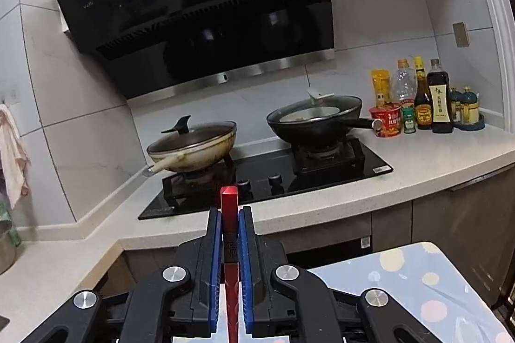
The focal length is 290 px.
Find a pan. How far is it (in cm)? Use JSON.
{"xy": [316, 122], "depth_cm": 78.8}
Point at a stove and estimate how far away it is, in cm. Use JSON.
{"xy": [292, 170], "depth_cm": 90.7}
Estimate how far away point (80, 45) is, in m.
0.872
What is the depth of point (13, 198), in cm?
67.6
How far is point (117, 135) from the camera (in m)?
1.112
